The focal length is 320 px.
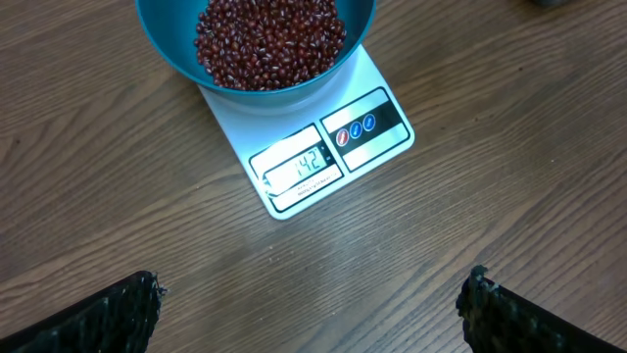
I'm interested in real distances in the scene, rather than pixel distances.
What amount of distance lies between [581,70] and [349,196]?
0.925ft

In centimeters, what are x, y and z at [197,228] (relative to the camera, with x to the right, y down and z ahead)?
(-10.7, 4.7, 28.9)

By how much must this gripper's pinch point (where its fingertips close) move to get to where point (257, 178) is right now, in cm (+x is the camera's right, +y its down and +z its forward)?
(-5.0, -3.2, 18.5)

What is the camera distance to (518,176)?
1.013 feet

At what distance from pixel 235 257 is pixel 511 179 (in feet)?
0.897

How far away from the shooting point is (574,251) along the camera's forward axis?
299mm

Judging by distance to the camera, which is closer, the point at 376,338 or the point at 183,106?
the point at 376,338

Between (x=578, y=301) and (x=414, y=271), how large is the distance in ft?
0.509

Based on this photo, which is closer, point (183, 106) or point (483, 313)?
point (483, 313)

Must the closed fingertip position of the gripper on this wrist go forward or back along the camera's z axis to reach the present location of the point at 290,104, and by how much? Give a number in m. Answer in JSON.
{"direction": "forward", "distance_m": 0.171}

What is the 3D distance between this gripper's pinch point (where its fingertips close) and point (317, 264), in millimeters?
198

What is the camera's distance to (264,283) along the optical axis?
283 mm

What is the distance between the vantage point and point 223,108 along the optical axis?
0.942 feet

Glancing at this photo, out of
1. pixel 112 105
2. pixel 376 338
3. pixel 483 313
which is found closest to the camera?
pixel 483 313

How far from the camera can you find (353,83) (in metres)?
0.295

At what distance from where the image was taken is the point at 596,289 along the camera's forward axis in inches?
11.56

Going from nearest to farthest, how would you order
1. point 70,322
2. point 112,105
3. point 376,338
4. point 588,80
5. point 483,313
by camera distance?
point 70,322, point 483,313, point 376,338, point 112,105, point 588,80

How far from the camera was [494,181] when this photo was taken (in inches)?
12.09

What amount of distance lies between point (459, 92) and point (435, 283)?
0.622 feet

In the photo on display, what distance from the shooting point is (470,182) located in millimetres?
306

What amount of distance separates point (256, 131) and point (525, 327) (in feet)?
0.814

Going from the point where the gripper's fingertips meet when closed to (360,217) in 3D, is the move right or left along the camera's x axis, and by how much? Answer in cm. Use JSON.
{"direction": "right", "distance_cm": 4.3}

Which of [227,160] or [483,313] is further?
[227,160]

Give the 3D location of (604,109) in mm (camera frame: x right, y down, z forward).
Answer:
(299, -70, 324)

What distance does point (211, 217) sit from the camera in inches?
11.48

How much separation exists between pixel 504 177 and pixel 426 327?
16.0 cm

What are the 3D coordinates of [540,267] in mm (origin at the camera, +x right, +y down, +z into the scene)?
(211, 84, 295)
